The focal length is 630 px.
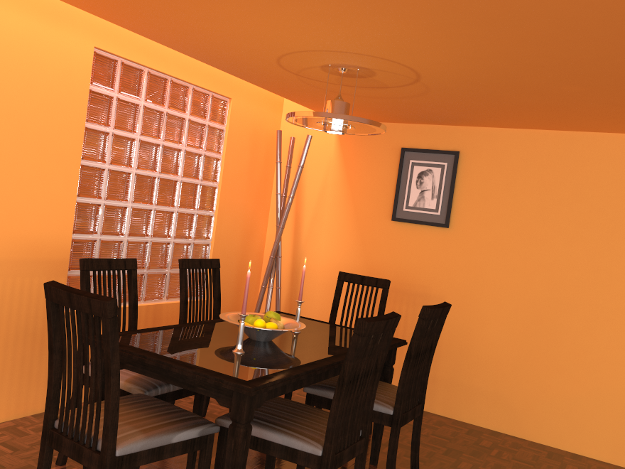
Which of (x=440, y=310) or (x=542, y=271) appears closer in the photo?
(x=440, y=310)

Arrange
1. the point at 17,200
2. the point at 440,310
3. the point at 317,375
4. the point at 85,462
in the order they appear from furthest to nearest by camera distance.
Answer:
the point at 17,200 > the point at 440,310 > the point at 317,375 > the point at 85,462

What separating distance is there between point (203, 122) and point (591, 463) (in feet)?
9.14

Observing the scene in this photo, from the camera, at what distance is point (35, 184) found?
2704mm

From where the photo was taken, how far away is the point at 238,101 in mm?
3899

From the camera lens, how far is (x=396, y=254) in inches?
154

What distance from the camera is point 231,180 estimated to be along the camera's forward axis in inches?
155

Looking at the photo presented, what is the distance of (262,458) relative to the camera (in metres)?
2.72

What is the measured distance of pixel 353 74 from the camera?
9.13 ft

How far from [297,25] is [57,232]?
1.48 m

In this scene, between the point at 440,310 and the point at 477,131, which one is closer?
the point at 440,310

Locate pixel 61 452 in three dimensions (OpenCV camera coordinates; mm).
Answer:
(-702, 608, 1735)

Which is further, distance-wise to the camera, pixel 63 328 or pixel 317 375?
pixel 317 375

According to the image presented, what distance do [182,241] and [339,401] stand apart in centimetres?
202

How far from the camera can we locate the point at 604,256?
11.1 feet

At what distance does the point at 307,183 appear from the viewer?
167 inches

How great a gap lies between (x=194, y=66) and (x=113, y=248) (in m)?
1.12

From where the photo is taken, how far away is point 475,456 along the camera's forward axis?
314 cm

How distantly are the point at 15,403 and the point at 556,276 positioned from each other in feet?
9.18

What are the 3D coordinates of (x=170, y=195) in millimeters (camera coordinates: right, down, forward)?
(-791, -220, 3493)

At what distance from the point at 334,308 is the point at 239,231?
1060mm

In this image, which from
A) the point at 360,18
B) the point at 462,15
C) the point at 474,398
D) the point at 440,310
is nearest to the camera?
the point at 462,15

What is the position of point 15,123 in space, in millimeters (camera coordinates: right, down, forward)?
(-1232, -462, 2584)
